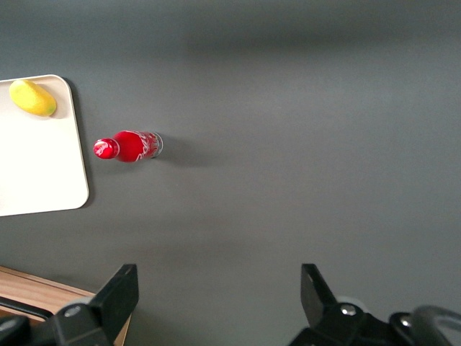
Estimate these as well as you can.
### Given a 1.4 inches finger opening, is the lemon too wide? (yes/no)
yes

### Determine if the bottle sits right or left of the lemon in the picture.
right

